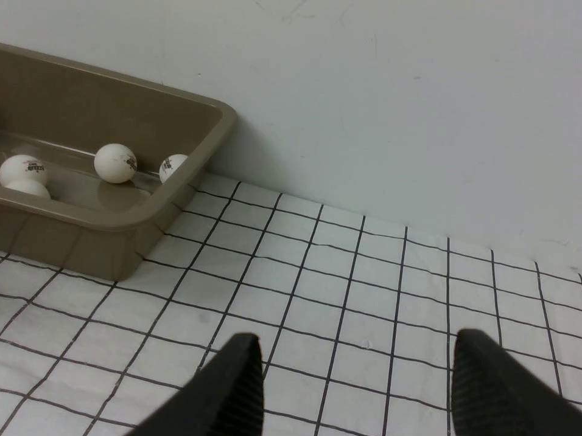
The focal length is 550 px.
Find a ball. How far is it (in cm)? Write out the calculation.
Position in the image: (114, 159)
Edges: (115, 143), (115, 183)
Size in the image = 183 - 143 = 40 px
Physical size ≈ 3.9 cm
Distance from the camera = focal length * physical size / size in the image = 550 * 3.9 / 40 = 53.6 cm
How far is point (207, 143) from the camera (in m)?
0.495
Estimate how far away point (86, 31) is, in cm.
54.6
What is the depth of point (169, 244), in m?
0.511
